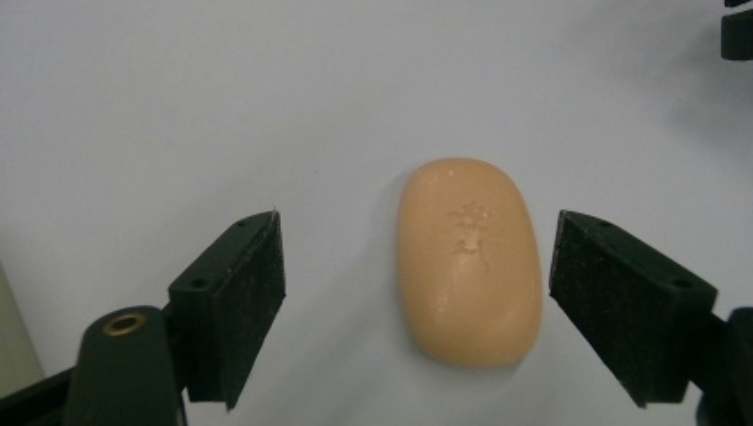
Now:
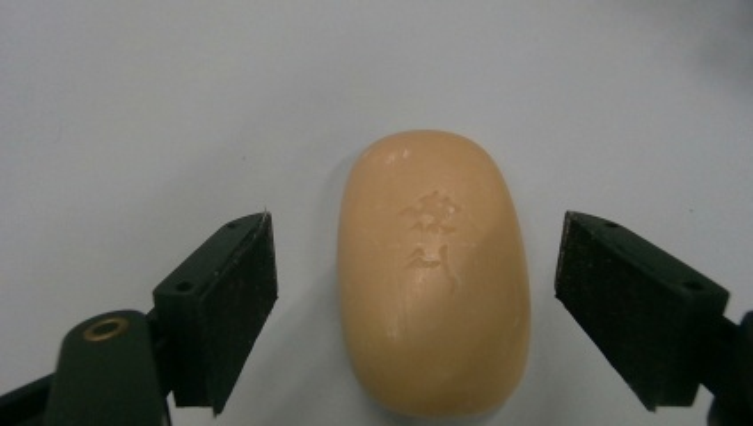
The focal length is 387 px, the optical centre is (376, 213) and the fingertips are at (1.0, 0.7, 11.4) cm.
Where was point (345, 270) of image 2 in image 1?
[404, 254]
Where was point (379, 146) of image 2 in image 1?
[428, 167]
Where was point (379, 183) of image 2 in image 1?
[430, 193]
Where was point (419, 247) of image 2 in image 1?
[462, 239]
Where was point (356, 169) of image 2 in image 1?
[410, 183]
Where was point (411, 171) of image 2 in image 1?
[454, 185]
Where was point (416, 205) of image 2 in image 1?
[459, 209]
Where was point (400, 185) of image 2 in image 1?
[446, 195]
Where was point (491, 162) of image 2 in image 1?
[513, 183]
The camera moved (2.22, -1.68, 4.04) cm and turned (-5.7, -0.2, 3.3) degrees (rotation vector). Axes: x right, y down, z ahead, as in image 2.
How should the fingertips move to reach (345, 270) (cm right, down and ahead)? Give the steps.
Same point in image 1: (404, 254)
Lens distortion: small
With the camera's turn undone = (404, 254) rotated by (5.7, 0.2, -3.3) degrees = (406, 214)
Parallax in x = 406 − 345 = 61 px
Pixels from centre = 406 − 376 = 30 px
Depth = (focal length × move right − pixels from centre × move ahead) ÷ parallax = (387 × 2.22 − 30 × 4.04) ÷ 61 = (859.14 − 121.2) ÷ 61 = 737.94 ÷ 61 = 12.1 cm
Right of the camera = (x − centre x) × depth ÷ focal length = (345 − 376) × 12.1 ÷ 387 = -1.0 cm
Down from the camera = (y − centre y) × depth ÷ focal length = (270 − 213) × 12.1 ÷ 387 = 1.8 cm
Offset = (right, down, depth) − fingertips = (-1.0, 1.8, 12.1) − (1.0, 0.7, 11.4) = (-2.0, 1.1, 0.7) cm
Is that point where the fingertips would close? maybe
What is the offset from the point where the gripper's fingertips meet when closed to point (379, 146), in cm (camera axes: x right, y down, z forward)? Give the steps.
Same point in image 1: (428, 167)
Lens distortion: small
With the camera's turn undone = (428, 167) rotated by (5.7, 0.2, -3.3) degrees = (426, 124)
Parallax in x = 426 − 379 = 47 px
Pixels from centre = 426 − 376 = 50 px
Depth = (focal length × move right − pixels from centre × move ahead) ÷ parallax = (387 × 2.22 − 50 × 4.04) ÷ 47 = (859.14 − 202) ÷ 47 = 657.14 ÷ 47 = 14.0 cm
Right of the camera = (x − centre x) × depth ÷ focal length = (379 − 376) × 14.0 ÷ 387 = 0.1 cm
Down from the camera = (y − centre y) × depth ÷ focal length = (146 − 213) × 14.0 ÷ 387 = -2.4 cm
Offset = (right, down, depth) − fingertips = (0.1, -2.4, 14.0) − (1.0, 0.7, 11.4) = (-0.9, -3.1, 2.6) cm
Is that point where the fingertips would close? no
